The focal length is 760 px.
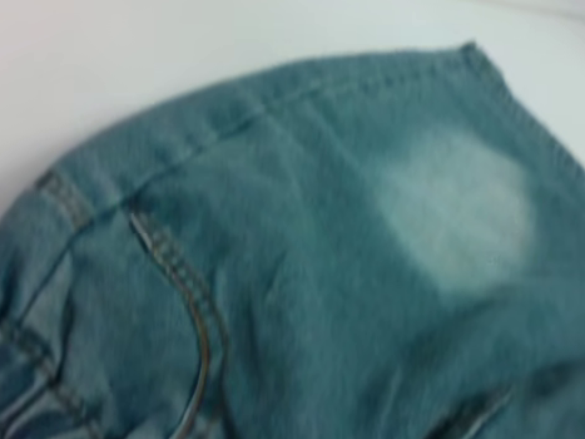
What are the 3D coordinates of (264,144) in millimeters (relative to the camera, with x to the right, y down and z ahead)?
(-13, -35, 359)

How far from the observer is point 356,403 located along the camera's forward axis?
0.289m

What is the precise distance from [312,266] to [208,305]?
6.1 cm

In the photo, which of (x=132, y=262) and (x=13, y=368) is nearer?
(x=13, y=368)

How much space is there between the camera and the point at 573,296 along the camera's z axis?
421 mm

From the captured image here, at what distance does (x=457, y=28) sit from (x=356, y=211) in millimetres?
292

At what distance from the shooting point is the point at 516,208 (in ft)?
1.531

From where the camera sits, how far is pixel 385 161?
41.5 centimetres

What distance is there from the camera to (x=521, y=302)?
1.270ft

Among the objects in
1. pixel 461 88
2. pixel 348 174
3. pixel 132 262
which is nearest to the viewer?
pixel 132 262

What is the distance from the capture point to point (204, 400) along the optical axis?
25.3 cm

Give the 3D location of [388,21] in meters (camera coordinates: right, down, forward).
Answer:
(0.068, -0.138, 0.539)

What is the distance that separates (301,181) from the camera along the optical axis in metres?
0.359

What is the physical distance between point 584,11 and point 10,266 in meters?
0.755

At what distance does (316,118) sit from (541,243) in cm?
16.2

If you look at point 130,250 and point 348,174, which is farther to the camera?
point 348,174

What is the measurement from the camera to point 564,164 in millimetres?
544

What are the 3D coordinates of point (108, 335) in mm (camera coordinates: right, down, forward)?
(-60, 38, 250)

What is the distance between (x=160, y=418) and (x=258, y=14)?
0.898 ft

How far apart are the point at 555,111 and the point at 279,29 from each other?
274 millimetres

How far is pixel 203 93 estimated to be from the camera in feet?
1.169

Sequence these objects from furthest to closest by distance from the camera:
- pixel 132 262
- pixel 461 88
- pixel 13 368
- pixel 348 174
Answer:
pixel 461 88 > pixel 348 174 > pixel 132 262 > pixel 13 368

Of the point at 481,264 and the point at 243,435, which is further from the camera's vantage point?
the point at 481,264
